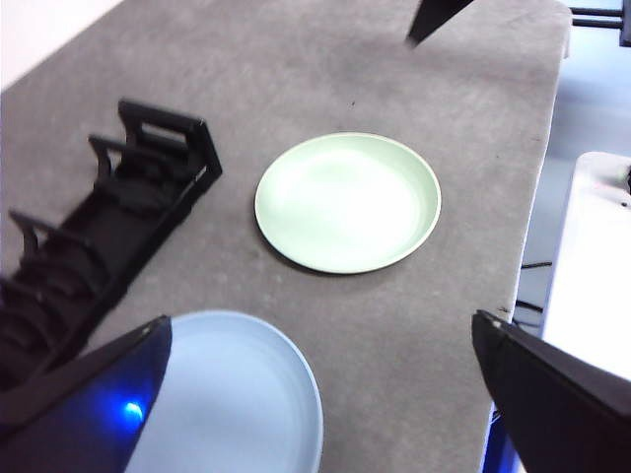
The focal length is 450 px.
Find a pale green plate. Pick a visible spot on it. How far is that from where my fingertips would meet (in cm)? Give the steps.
Where the fingertips would meet: pixel (322, 327), depth: about 13.3 cm
Pale green plate: pixel (347, 202), depth: about 50.6 cm
Forward = object depth - fingertip depth = 50.6 - 13.3 = 37.3 cm
Right of the fingertips: about 2.8 cm
Down from the fingertips: about -6.7 cm
Distance = sqrt(forward^2 + right^2 + down^2) = sqrt(37.3^2 + 2.8^2 + (-6.7)^2) = 38.0 cm
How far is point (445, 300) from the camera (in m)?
0.42
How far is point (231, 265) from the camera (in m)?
0.47
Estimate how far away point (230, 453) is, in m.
0.35
